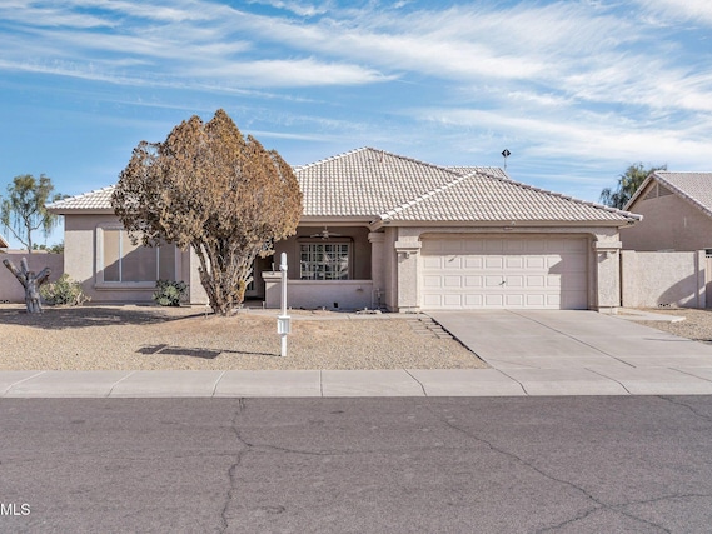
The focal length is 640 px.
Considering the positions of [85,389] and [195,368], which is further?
[195,368]

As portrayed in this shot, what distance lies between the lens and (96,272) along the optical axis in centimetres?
2273

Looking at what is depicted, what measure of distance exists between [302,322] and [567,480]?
10896 mm

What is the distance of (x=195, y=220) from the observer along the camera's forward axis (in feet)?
48.8

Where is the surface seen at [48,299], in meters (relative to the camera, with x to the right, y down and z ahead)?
(-10.43, 1.10, 21.52)

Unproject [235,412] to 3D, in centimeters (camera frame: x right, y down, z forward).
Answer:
(-162, 195, 861)

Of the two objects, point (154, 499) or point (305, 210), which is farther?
point (305, 210)

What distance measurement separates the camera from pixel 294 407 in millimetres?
8935

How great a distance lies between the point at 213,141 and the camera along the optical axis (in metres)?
15.5

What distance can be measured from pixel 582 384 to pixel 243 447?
6056 millimetres

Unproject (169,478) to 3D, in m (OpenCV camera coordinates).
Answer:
(-1.69, 1.92, 5.79)

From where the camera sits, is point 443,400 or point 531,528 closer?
point 531,528

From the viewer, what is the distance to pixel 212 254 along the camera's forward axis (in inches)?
634

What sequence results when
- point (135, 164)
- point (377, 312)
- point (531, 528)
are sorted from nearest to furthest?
point (531, 528)
point (135, 164)
point (377, 312)

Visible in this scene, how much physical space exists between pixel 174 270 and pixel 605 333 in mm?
14502

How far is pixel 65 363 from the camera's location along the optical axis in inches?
469

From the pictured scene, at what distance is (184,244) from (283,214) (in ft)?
8.99

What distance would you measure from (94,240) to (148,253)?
1908 mm

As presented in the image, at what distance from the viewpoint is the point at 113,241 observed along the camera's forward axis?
22778mm

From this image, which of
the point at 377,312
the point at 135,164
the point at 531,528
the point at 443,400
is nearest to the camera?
the point at 531,528

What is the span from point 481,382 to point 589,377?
198 cm

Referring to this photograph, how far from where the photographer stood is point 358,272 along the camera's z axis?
935 inches

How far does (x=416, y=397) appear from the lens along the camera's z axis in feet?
32.1
